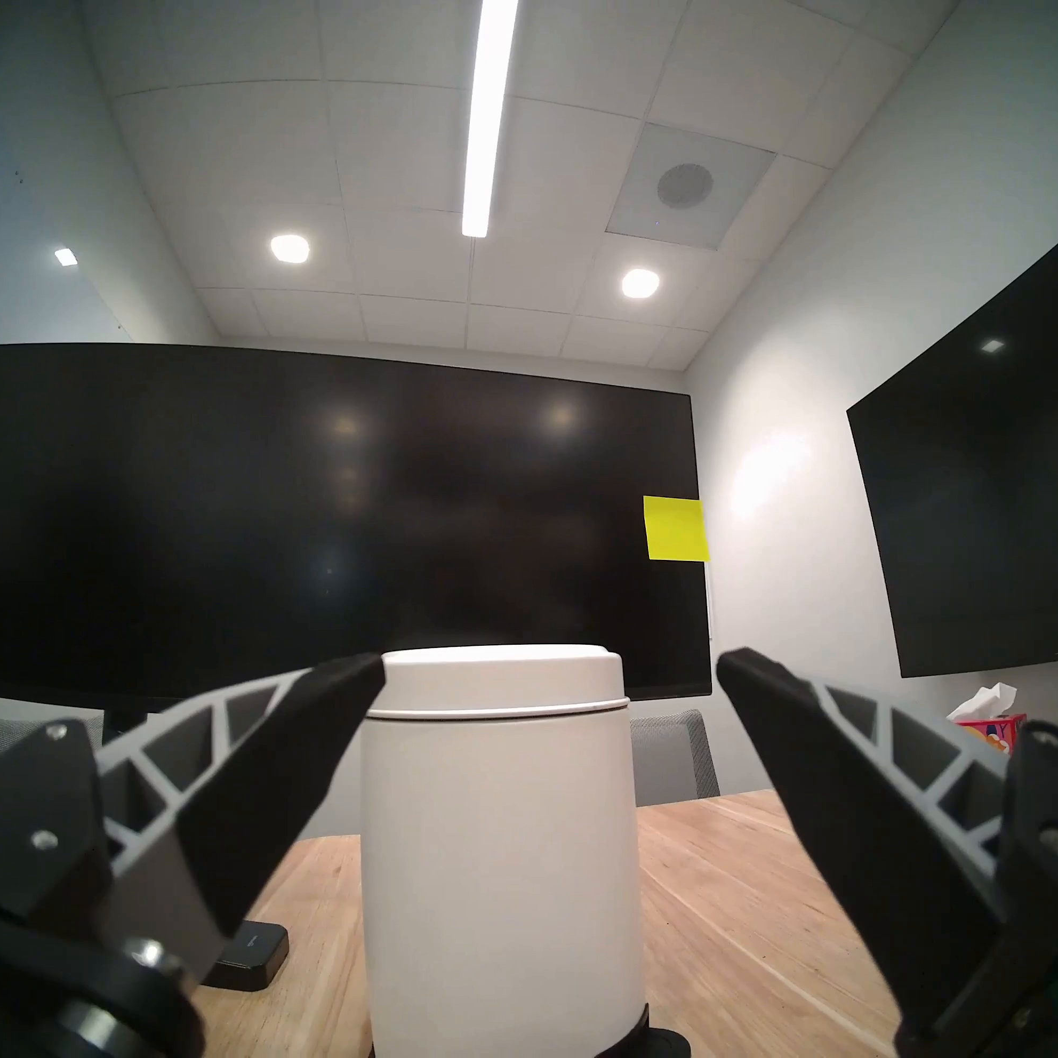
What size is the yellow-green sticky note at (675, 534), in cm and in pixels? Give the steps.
Physical size ≈ 7.2 cm
Endpoints: (674, 498), (677, 560)
Size in pixels = √((677 - 674)² + (560 - 498)²) = 62 px
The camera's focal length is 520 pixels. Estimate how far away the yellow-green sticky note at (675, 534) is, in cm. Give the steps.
Depth = focal length · physical size / size in pixels = 520 · 7.2 / 62 = 60.4 cm
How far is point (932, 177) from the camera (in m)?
1.468
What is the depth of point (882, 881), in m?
0.063
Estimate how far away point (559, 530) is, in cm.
55.1
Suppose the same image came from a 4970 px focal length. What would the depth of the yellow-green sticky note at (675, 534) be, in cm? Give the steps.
Depth = focal length · physical size / size in pixels = 4970 · 7.2 / 62 = 577.2 cm
